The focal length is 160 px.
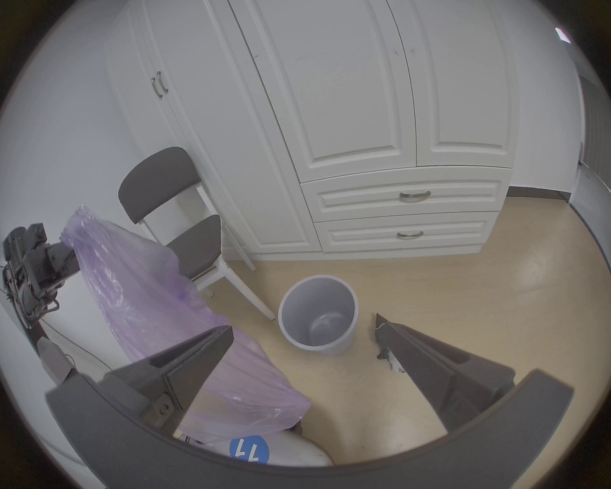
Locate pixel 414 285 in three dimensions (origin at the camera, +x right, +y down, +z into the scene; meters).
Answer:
(0.465, 0.172, 0.615)

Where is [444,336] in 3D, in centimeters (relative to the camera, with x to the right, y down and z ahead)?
(49.6, 32.4, 43.2)

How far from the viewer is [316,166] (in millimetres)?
520

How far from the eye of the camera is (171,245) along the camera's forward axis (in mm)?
621

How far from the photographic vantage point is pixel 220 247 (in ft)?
1.522

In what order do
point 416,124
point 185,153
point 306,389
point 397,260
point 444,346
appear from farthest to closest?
point 397,260 > point 185,153 > point 306,389 > point 416,124 > point 444,346

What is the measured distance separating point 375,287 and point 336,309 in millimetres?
209

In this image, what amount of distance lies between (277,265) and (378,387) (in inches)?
30.40

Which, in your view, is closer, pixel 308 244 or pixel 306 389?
pixel 306 389

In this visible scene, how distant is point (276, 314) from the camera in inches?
28.58

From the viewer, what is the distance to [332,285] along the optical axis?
518 millimetres

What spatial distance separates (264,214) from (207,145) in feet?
1.243

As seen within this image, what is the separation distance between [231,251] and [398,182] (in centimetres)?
100.1

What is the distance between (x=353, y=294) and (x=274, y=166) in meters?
0.495

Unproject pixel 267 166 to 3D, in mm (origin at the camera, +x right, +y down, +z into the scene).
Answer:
(-138, -282, 557)

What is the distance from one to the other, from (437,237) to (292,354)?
0.764 meters

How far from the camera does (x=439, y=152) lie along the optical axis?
37.3 centimetres

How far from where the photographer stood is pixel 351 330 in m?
0.363

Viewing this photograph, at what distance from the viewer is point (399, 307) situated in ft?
1.894

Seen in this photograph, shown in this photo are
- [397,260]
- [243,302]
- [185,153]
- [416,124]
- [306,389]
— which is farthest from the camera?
[243,302]

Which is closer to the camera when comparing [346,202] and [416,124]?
[416,124]

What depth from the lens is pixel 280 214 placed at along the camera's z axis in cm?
71.0

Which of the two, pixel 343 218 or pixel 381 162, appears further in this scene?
pixel 343 218
